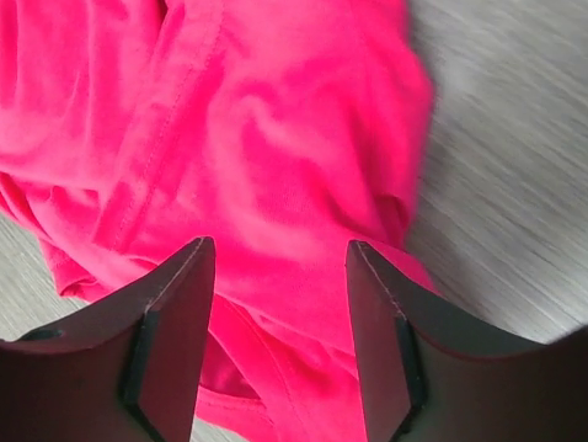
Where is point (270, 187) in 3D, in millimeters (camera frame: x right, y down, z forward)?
(-11, -15, 210)

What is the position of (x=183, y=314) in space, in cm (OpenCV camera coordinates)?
(-2.4, 2.0, 10.7)

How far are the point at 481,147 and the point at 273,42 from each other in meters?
0.099

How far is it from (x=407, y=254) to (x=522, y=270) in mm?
47

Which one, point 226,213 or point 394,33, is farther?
point 226,213

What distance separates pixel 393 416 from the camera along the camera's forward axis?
0.087 metres

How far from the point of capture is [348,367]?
22.5 cm

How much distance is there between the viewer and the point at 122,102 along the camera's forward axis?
251 mm

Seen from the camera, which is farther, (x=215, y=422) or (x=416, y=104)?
(x=215, y=422)

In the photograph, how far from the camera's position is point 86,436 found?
0.063 m

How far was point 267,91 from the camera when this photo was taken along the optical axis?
0.211m

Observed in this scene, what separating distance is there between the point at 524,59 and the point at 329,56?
3.03 inches

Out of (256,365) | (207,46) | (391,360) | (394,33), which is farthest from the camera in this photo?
(256,365)

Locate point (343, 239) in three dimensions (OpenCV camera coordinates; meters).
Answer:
(0.021, 0.007, 0.201)

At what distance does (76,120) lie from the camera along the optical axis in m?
0.267

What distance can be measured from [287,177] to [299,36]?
0.062 metres

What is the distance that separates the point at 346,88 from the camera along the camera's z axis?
200 millimetres

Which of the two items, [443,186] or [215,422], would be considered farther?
[215,422]

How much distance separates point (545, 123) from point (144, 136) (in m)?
0.180

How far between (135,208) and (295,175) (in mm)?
87

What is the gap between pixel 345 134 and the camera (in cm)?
20.0

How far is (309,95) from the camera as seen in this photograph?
203 mm

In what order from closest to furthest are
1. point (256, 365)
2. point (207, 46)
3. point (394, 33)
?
point (394, 33)
point (207, 46)
point (256, 365)
